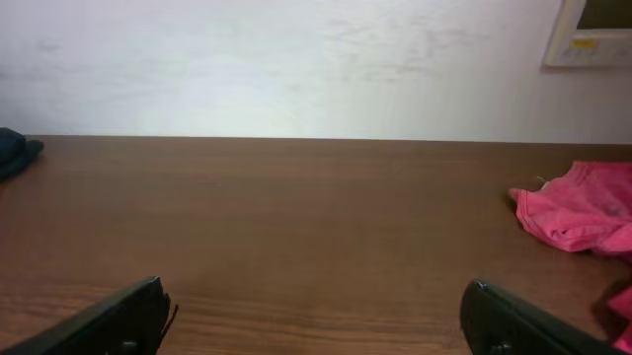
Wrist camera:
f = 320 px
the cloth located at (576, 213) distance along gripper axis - 23.8 cm
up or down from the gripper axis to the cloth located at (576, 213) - down
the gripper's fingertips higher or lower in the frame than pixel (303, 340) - higher
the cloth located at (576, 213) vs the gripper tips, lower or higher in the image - higher
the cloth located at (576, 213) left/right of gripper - right
